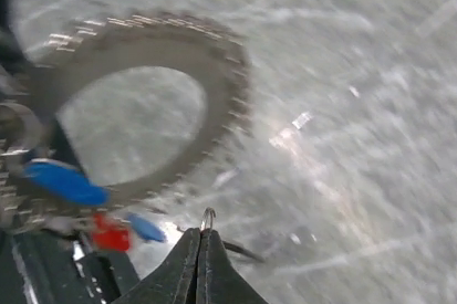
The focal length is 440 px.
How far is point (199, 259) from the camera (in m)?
0.113
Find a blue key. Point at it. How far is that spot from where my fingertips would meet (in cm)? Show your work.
Where the fingertips would meet: at (200, 238), depth ≈ 14.9 cm
Blue key: at (64, 180), depth ≈ 20.8 cm
Ahead = object depth − fingertip depth = 20.8 − 14.9 = 5.9 cm
Right of the fingertips ≈ -6.7 cm
Down from the fingertips ≈ -2.0 cm
Total distance = √(ahead² + right² + down²) = √(5.9² + (-6.7)² + (-2.0)²) = 9.1 cm
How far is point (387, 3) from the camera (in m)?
0.406
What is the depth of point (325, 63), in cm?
40.6
